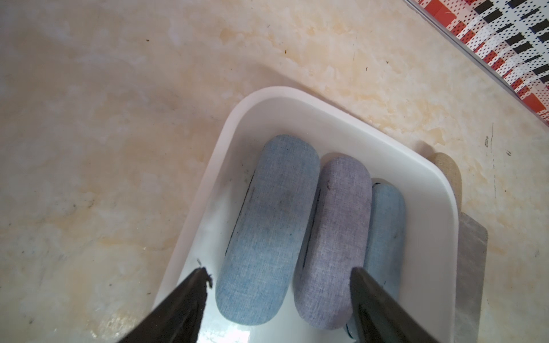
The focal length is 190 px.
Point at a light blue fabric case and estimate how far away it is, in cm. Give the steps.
Location: (252, 283)
Edge pixels: (236, 220), (301, 241)
Apparent size = sqrt((301 - 236)^2 + (241 - 220)^2) = 68 px
Physical size: about 6.0 cm
Distance from the camera = focal length * physical size / apparent size = 190 * 6.0 / 68 = 16.8 cm
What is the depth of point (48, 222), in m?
0.146
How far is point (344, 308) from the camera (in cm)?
17.9
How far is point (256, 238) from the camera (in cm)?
15.8
